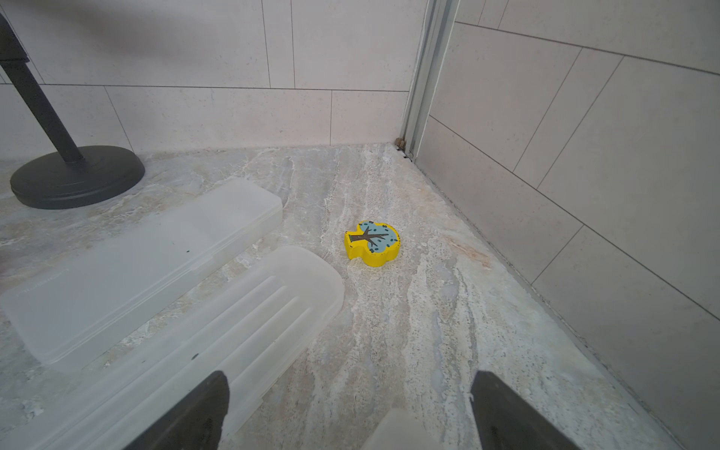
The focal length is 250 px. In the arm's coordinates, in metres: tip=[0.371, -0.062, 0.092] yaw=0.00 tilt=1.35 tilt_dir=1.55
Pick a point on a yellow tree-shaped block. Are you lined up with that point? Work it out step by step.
Yellow tree-shaped block: at (373, 242)
Going straight down, the gripper lands at: (342, 443)
Error right in the picture ≈ 0.026 m
Error up in the picture ≈ 0.151 m
Picture right, in the arm's axes = (cos(yaw), sin(yaw)) = (cos(0.00), sin(0.00)) = (1.000, 0.000)
Picture up, in the arm's axes = (-sin(yaw), cos(yaw)) = (0.000, 1.000)
Move = error right * picture right + error up * picture up = 0.026 * (1.000, 0.000) + 0.151 * (0.000, 1.000) = (0.026, 0.151) m
Goal = tip + move = (0.371, -0.062) + (0.026, 0.151) = (0.397, 0.089) m
Distance to move = sqrt(0.026^2 + 0.151^2) = 0.153 m
Lined up (within 0.02 m)? 0.153 >= 0.02, so no
